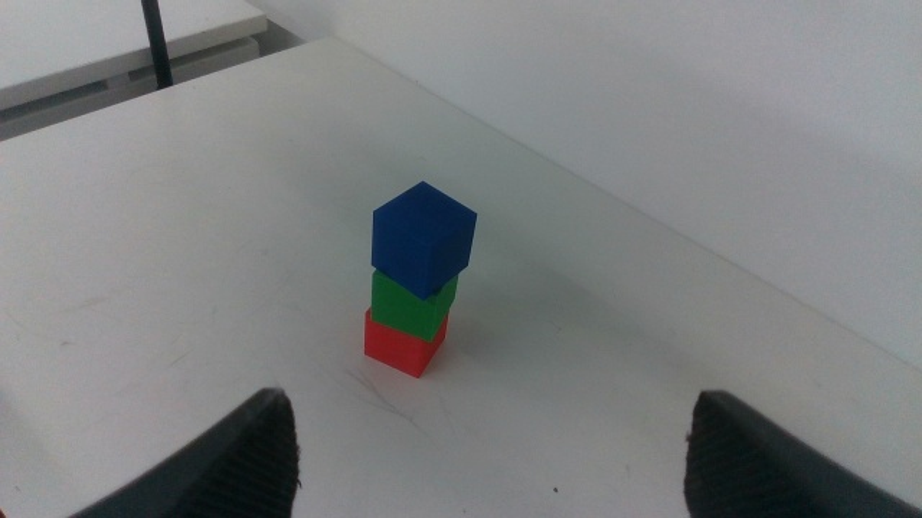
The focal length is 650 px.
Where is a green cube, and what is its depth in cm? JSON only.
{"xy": [408, 314], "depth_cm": 47.6}
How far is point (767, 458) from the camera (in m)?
0.091
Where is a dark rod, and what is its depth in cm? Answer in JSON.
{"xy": [164, 64], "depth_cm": 85.4}
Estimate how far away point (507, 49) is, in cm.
74.1
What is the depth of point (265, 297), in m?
0.560
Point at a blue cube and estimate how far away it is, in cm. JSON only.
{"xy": [424, 223], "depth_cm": 42.7}
